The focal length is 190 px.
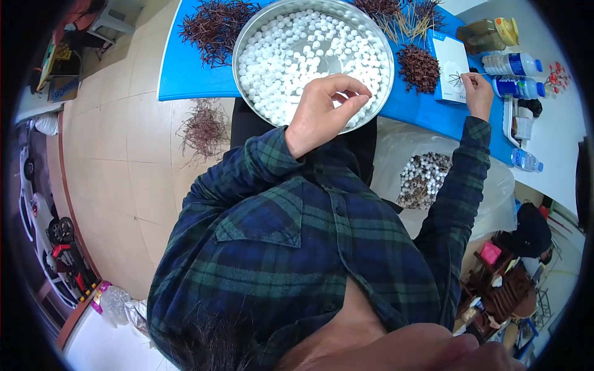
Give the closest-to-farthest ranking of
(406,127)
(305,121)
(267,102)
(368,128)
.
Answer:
(305,121), (267,102), (406,127), (368,128)

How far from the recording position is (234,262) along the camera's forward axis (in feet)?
0.519

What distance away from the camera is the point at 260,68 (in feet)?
0.949

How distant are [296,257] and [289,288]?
3.2 centimetres

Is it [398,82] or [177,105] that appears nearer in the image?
[398,82]

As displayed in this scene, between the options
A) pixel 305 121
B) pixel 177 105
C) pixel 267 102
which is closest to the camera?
pixel 305 121

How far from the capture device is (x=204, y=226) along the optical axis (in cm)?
20.5

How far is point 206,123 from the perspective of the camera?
0.949m

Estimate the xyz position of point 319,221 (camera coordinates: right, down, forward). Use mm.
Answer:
(19, 38, 193)

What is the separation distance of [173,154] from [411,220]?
1.328 metres

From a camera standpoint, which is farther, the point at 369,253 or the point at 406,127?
the point at 406,127

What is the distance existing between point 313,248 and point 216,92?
339 mm

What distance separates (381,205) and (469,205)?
21.0 centimetres

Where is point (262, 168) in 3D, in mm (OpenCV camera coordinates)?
(-52, -22, 247)

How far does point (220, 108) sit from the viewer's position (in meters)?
0.952

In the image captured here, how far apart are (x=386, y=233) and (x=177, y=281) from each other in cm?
22.6

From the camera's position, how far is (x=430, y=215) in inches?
13.05

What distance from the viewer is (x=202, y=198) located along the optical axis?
0.903 feet

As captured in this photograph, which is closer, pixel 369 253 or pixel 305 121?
pixel 369 253

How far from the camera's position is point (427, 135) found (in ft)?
1.290

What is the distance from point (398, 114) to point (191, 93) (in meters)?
0.437

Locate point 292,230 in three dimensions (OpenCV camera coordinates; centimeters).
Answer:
(-0.8, 4.3, 17.8)

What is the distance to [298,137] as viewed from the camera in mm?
222
